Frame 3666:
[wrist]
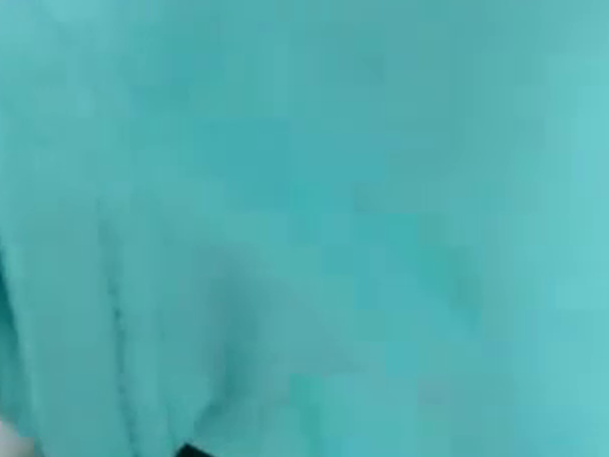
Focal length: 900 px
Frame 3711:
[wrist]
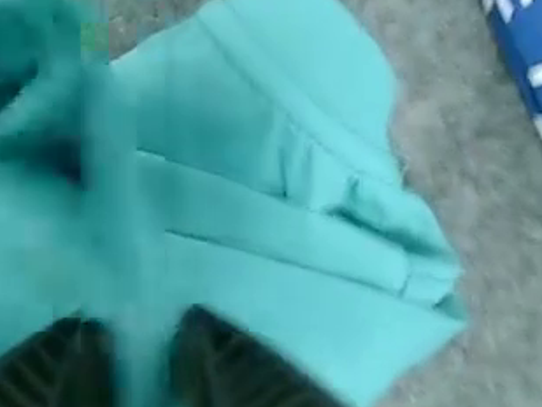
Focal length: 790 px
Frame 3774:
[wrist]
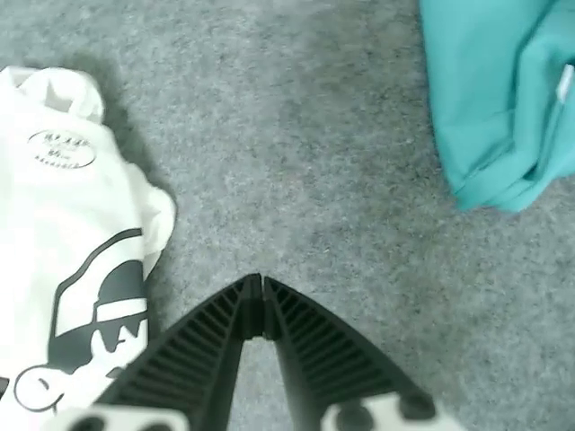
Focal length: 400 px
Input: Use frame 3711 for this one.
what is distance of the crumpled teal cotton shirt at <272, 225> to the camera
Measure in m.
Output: The depth is 0.187m.
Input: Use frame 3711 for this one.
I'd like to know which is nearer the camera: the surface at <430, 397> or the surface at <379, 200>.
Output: It looks like the surface at <379, 200> is nearer.
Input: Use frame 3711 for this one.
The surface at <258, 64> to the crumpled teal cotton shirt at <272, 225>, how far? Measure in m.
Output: About 0.043m, straight-line.
